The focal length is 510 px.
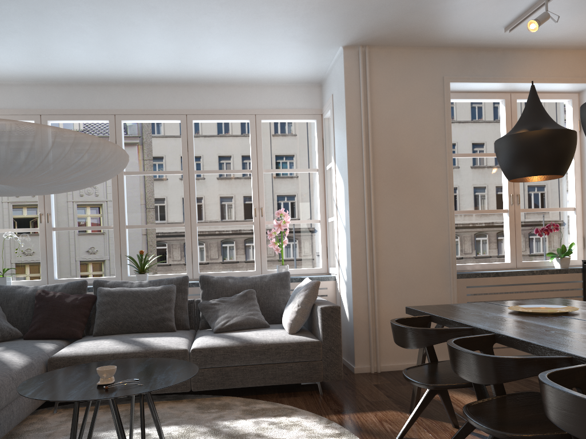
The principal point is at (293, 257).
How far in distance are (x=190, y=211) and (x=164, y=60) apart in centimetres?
143

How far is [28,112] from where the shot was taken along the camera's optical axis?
191 inches

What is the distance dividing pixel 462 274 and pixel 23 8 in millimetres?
3940

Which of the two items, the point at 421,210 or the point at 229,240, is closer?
the point at 421,210

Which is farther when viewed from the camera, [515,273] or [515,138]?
[515,273]

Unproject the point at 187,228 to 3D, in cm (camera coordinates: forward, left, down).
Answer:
(506, 106, -29)

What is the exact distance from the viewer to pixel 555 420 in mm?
1384

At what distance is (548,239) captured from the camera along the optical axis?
47.9m

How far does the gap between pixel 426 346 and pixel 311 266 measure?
55.3 meters

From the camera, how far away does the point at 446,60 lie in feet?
14.5

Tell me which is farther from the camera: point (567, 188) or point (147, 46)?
point (567, 188)

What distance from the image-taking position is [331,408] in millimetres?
3394

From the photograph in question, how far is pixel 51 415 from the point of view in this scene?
11.3ft

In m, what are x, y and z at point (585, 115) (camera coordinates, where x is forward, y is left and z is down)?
(2.13, -1.23, -0.60)

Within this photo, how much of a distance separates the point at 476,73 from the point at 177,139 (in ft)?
191

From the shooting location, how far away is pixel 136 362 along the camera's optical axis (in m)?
2.83

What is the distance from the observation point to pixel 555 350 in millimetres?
1792

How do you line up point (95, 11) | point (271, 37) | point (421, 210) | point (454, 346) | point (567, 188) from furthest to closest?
point (567, 188) > point (421, 210) > point (271, 37) > point (95, 11) > point (454, 346)

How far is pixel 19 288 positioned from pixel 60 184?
6.84 ft

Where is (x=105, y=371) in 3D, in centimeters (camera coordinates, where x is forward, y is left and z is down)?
(237, 88, 54)

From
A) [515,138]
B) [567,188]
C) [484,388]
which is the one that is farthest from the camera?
[567,188]

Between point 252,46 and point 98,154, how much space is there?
2252 mm

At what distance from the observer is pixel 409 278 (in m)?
4.39
